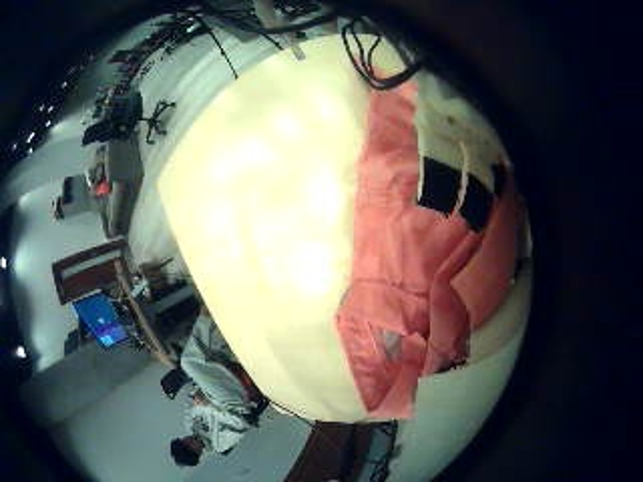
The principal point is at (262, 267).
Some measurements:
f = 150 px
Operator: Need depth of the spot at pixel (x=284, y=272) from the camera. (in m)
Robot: about 0.198 metres
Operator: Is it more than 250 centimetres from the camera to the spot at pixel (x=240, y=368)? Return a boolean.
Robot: false
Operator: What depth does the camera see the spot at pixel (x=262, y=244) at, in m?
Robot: about 0.201 metres
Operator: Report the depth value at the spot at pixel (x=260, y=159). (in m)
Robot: about 0.161 metres
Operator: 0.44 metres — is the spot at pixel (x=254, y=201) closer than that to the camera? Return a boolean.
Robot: true
